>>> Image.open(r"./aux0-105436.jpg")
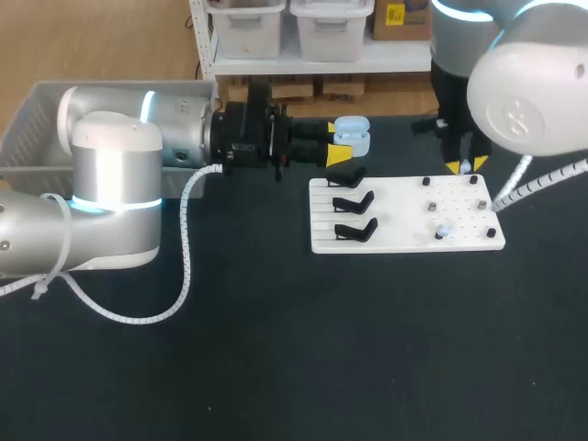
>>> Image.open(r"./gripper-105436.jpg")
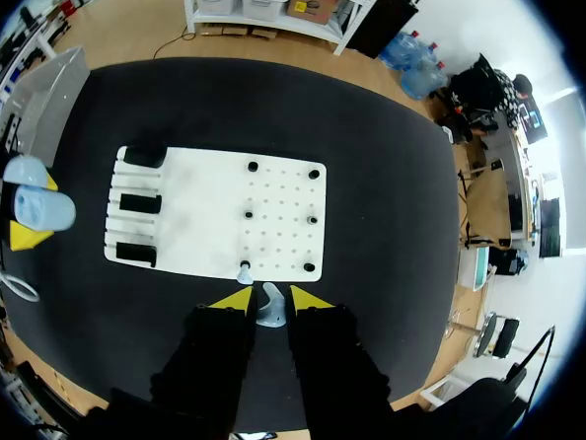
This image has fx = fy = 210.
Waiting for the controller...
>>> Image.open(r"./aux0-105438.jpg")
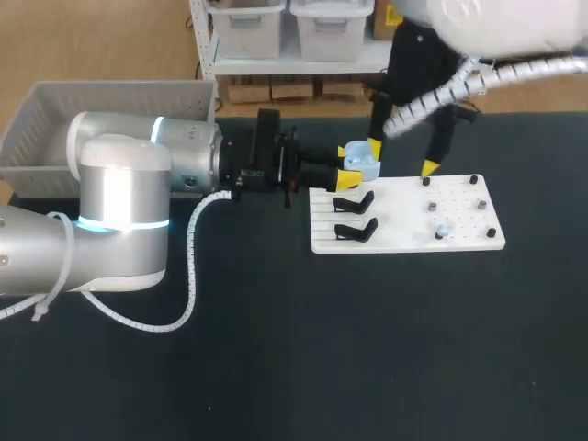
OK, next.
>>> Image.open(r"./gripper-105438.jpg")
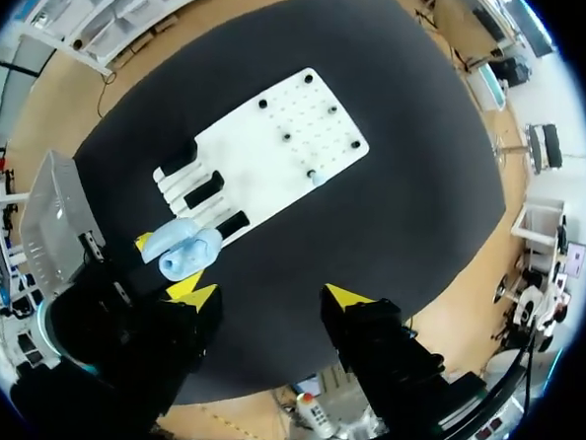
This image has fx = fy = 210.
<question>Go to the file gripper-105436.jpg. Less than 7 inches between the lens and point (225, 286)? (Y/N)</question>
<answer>N</answer>
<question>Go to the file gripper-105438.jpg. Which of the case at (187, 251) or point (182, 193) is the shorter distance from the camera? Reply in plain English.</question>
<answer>Measured from the camera, the closer of the case at (187, 251) and point (182, 193) is the case at (187, 251).</answer>
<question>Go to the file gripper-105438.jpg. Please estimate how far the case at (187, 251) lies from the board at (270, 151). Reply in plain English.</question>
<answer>The case at (187, 251) and the board at (270, 151) are 7.6 inches apart.</answer>
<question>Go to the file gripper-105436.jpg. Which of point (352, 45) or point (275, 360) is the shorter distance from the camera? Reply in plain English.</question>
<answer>Of point (352, 45) and point (275, 360), the one in front from the camera's view is point (275, 360).</answer>
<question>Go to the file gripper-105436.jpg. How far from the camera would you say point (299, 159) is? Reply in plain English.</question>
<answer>Point (299, 159) is at a depth of 11.0 inches.</answer>
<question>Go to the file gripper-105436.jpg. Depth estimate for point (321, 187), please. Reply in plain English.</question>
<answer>Point (321, 187) is at a depth of 10.9 inches.</answer>
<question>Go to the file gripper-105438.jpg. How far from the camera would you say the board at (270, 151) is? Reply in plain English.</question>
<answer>Along the camera's viewing axis, the board at (270, 151) is 10.8 inches out.</answer>
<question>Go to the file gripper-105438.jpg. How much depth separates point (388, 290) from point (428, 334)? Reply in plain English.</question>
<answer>The distance from the camera to point (428, 334) exceeds that to point (388, 290) by 30.1 inches.</answer>
